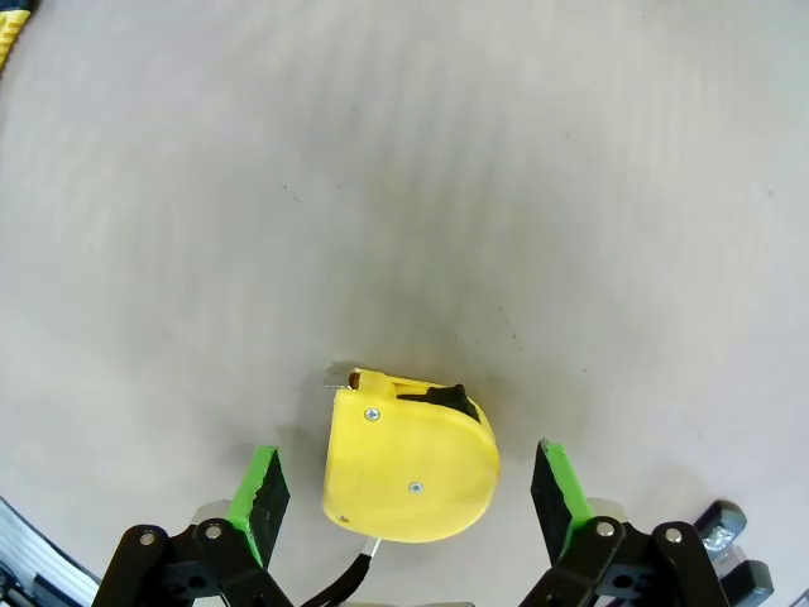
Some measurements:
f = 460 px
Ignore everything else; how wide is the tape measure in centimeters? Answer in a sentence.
The real-world width of the tape measure is close to 5.2 centimeters.
